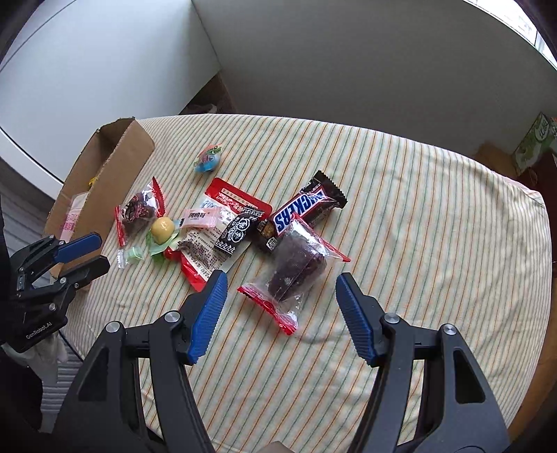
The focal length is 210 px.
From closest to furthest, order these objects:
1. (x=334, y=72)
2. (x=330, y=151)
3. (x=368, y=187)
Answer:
(x=368, y=187) → (x=330, y=151) → (x=334, y=72)

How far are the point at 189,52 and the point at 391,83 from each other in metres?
0.61

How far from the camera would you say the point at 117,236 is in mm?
228

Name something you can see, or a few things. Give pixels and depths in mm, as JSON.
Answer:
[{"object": "dark cake packet", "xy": [296, 268], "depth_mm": 137}]

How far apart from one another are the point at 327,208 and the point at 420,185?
0.328 feet

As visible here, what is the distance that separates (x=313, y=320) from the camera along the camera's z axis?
0.495 ft

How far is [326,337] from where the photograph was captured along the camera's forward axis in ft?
0.47

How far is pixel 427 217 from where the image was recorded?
161mm

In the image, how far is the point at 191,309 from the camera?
0.08m

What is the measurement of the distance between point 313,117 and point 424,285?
72.0cm

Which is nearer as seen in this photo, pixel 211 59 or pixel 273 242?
pixel 273 242

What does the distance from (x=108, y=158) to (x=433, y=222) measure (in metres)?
0.37

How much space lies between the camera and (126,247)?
0.22m

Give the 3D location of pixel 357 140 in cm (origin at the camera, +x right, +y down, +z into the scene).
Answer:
(8.3, -8.5, 20.9)

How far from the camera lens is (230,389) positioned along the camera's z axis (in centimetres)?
13.5

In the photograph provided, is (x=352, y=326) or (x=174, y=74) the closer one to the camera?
(x=352, y=326)

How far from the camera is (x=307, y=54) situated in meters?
0.48

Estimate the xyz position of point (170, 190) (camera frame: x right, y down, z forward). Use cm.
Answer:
(-13.2, -3.6, 23.5)
